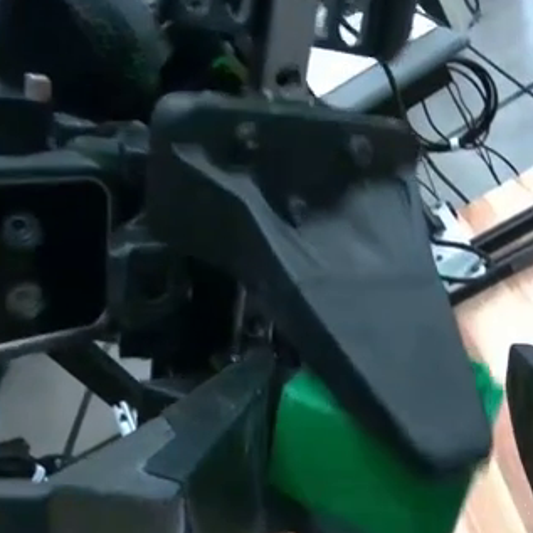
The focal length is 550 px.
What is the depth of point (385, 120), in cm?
12.1
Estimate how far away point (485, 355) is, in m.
0.554
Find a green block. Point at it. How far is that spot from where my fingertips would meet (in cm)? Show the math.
Where the fingertips would meet: pixel (388, 373), depth ≈ 10.9 cm
Green block: pixel (337, 469), depth ≈ 8.8 cm
Ahead = object depth - fingertip depth = 8.8 - 10.9 = -2.1 cm
Right of the fingertips ≈ -1.0 cm
Down from the fingertips ≈ 1.2 cm
Total distance = sqrt(ahead^2 + right^2 + down^2) = sqrt((-2.1)^2 + (-1.0)^2 + 1.2^2) = 2.6 cm
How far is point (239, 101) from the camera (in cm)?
10.9
